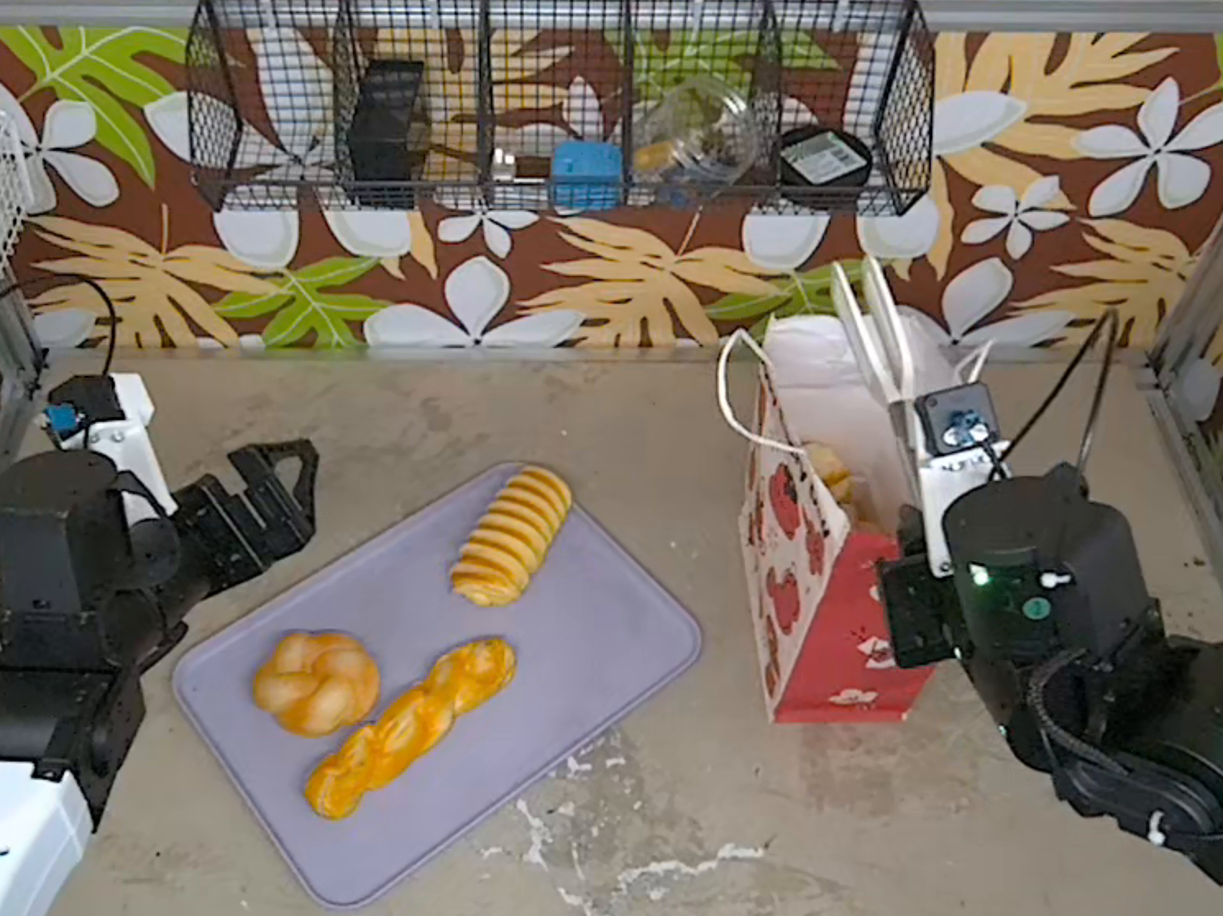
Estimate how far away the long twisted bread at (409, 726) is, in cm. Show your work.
Edge pixels: (313, 814), (505, 638)
True span ≈ 20.3 cm
Span in pixels = √((505 - 313)² + (814 - 638)²) = 260 px
Focal length ≈ 1200 px
Depth = focal length · true span / span in pixels = 1200 · 20.3 / 260 = 93.7 cm
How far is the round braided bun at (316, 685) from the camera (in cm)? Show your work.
Edge pixels: (255, 685), (378, 685)
True span ≈ 9.9 cm
Span in pixels = 378 - 255 = 123 px
Depth = focal length · true span / span in pixels = 1200 · 9.9 / 123 = 96.6 cm
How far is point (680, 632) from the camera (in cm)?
102.3
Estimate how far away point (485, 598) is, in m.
1.03
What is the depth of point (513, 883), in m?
0.89
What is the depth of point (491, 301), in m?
1.23
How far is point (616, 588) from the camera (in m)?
1.06
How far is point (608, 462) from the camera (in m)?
1.16
